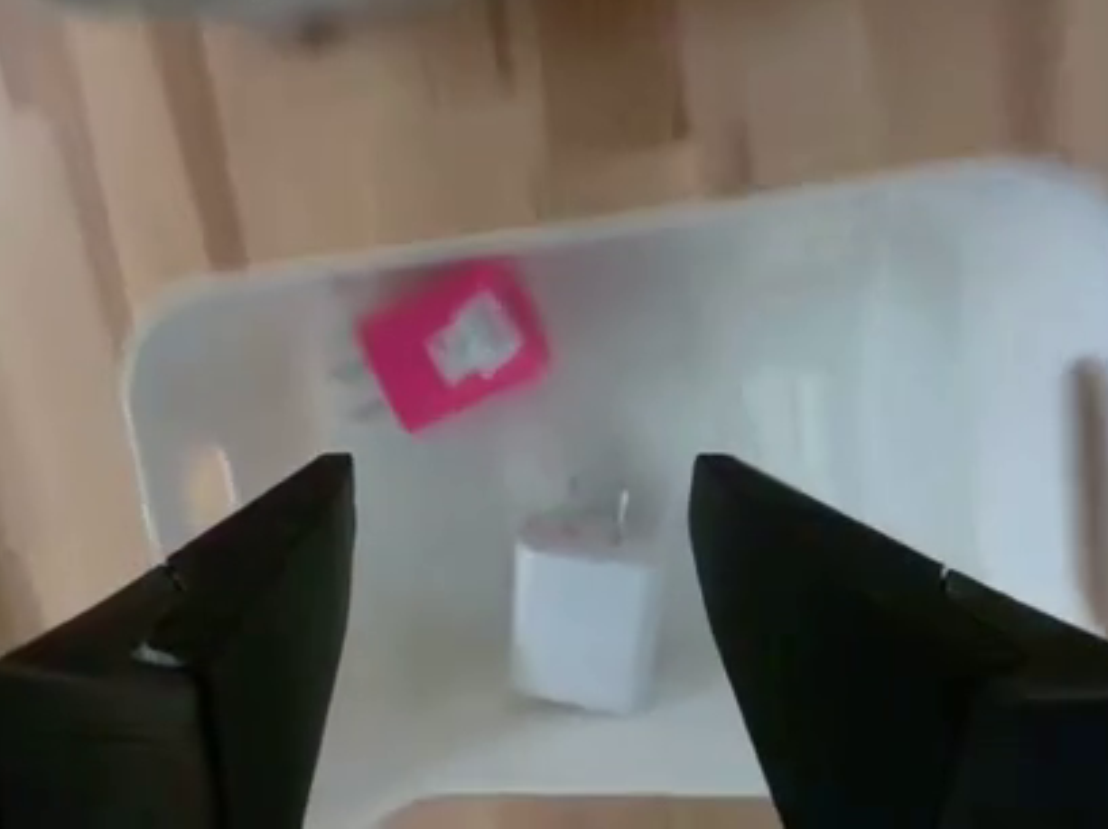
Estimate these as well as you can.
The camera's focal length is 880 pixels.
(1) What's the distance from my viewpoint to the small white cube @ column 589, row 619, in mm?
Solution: 229
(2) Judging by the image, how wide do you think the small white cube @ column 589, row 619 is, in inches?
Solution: 1.5
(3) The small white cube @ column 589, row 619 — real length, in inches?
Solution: 2.3
